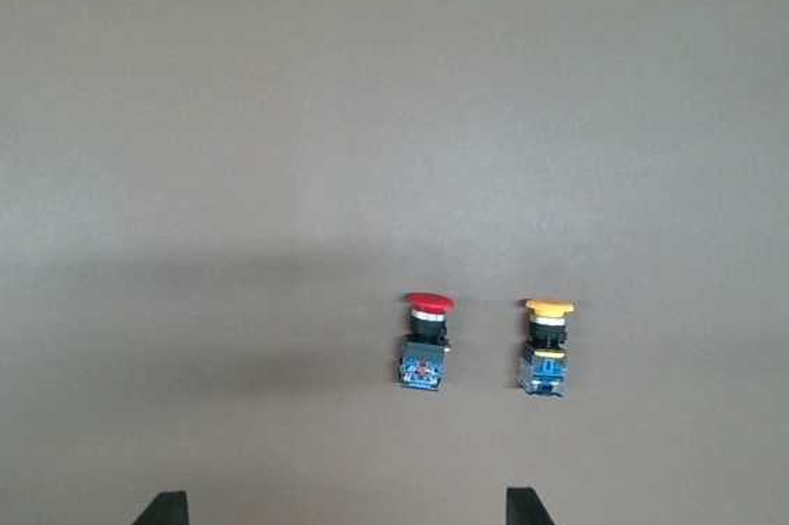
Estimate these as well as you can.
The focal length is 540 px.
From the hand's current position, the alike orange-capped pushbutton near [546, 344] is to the right.
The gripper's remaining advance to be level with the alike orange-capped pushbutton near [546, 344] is 28 cm.
